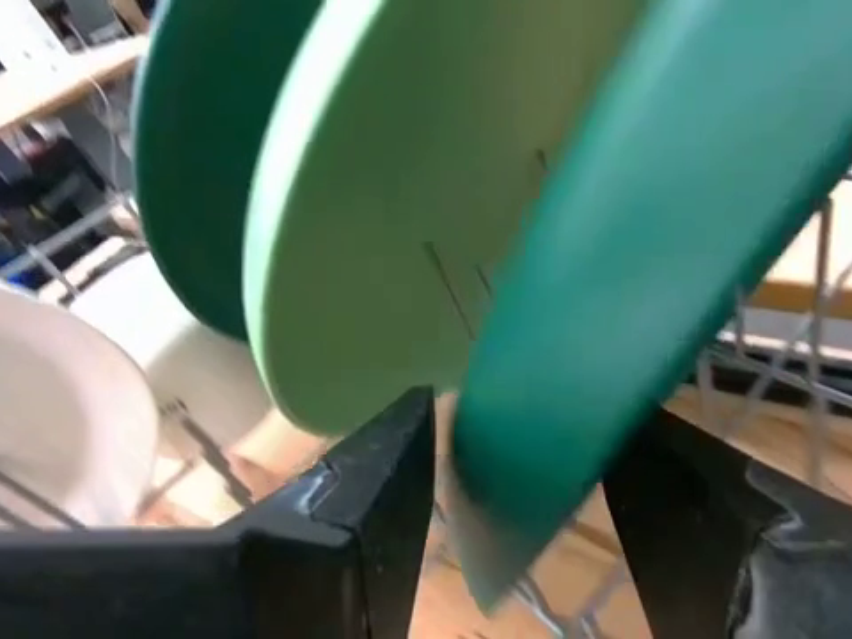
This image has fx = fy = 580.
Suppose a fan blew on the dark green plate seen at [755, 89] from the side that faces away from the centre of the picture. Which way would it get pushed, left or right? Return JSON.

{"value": "left"}

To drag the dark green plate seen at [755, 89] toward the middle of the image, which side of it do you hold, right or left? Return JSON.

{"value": "left"}

